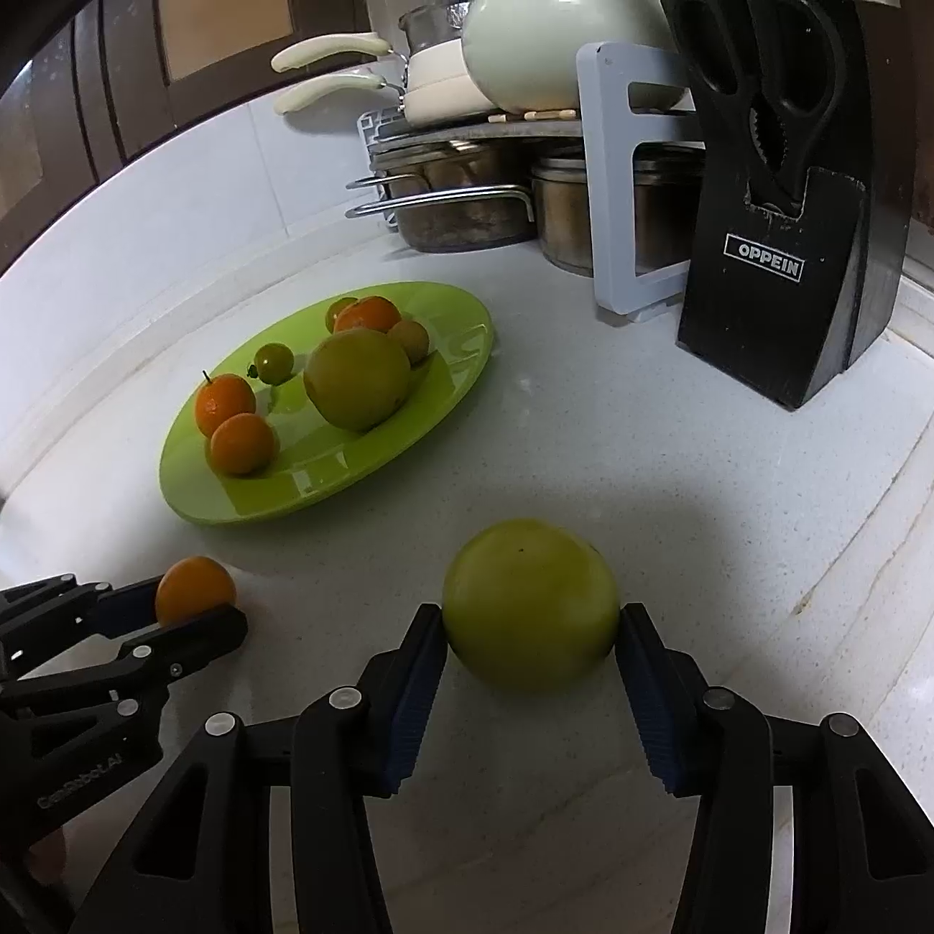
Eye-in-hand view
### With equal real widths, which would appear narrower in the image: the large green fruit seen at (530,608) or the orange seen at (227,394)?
The orange

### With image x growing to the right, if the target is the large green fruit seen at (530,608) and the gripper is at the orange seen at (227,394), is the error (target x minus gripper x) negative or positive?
Positive

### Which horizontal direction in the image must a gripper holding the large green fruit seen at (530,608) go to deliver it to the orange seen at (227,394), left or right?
Left

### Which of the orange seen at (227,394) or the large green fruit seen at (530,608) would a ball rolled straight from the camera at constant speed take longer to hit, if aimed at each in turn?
The orange

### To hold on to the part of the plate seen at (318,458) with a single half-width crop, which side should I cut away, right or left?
Right

